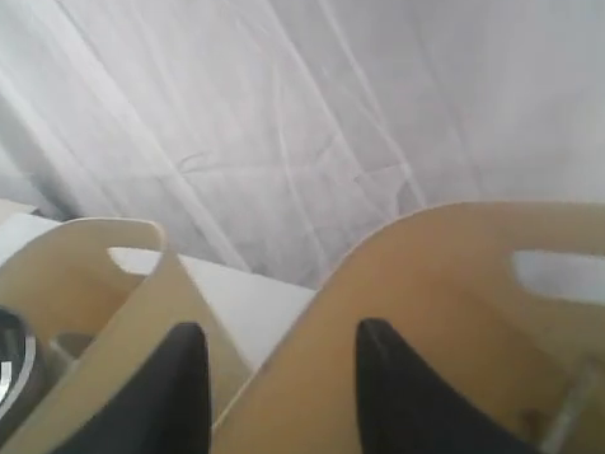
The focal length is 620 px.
What distance is point (145, 196) from the camera at (centimeters)? Use a full sentence. Measured from the camera, point (145, 196) is 73.5cm away.
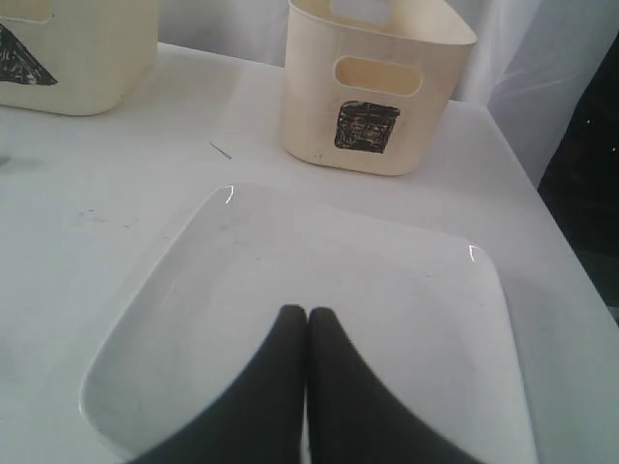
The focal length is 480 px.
What distance is point (24, 68) from the camera at (centimeters)? Use a full sentence. Measured from the camera, point (24, 68) is 45.5cm away.
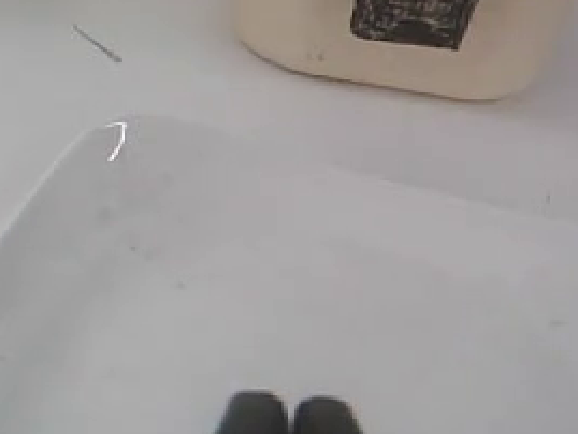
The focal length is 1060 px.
What distance is point (33, 271) from the camera at (centimeters)? Use a full sentence. Measured from the camera, point (33, 271) is 37.2cm away.
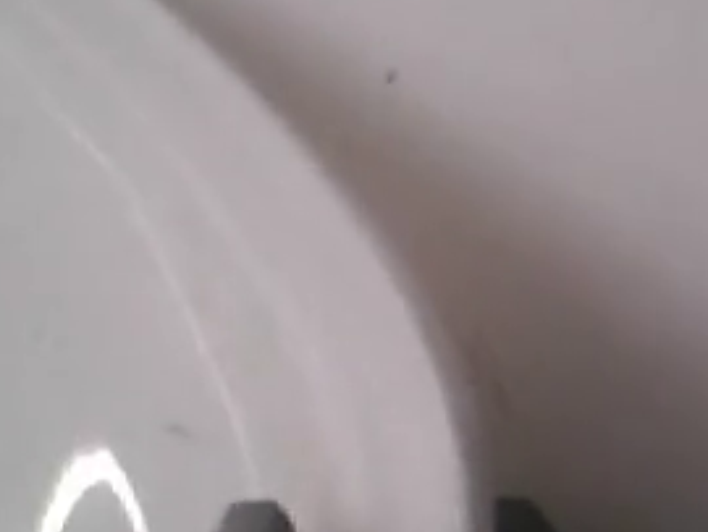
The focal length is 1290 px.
What distance is point (161, 483) from the camera at (centimeters)? Use a full sentence. Measured from the camera, point (161, 483) is 13.9cm away.
